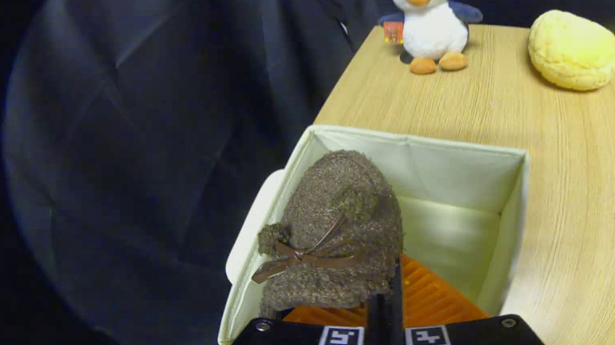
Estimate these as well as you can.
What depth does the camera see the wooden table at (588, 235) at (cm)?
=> Roughly 17.1 centimeters.
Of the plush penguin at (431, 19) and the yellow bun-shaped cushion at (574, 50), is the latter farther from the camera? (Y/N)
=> N
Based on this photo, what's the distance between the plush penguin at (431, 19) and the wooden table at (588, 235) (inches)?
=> The distance is about 17.4 inches.
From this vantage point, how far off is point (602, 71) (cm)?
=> Somewhere near 16.6 centimeters.
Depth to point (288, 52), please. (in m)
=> 0.780 meters from the camera.
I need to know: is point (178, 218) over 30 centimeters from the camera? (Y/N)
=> Y
